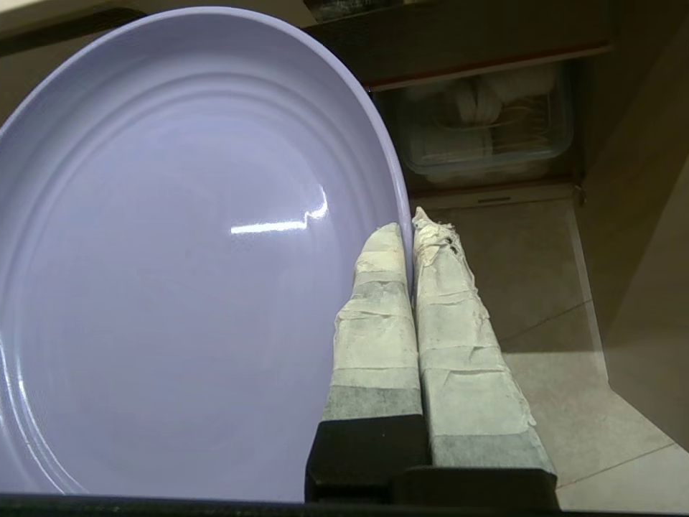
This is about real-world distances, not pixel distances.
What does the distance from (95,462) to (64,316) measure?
0.059m

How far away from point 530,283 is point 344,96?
99.7cm

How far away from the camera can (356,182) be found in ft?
0.509

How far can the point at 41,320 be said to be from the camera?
19.4cm

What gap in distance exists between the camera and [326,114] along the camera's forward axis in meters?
0.159

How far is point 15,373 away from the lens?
18.9 centimetres

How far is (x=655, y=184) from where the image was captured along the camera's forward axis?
47.4 cm

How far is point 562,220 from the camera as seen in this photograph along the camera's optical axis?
3.362 ft

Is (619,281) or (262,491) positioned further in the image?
(619,281)

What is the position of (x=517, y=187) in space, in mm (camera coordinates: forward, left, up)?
(958, -362, 149)

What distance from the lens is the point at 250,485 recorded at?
0.154 meters

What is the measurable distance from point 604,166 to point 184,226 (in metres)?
0.668

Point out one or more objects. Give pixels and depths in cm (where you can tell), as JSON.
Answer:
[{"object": "dish", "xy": [146, 273], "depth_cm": 18.9}, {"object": "clear container", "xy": [491, 128]}]

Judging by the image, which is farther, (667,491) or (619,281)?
(667,491)

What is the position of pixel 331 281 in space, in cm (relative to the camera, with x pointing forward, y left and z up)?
(16.0, 0.4, -0.8)

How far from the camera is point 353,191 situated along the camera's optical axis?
0.156 metres

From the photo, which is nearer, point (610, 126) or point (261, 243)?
point (261, 243)

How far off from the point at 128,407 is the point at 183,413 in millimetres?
23
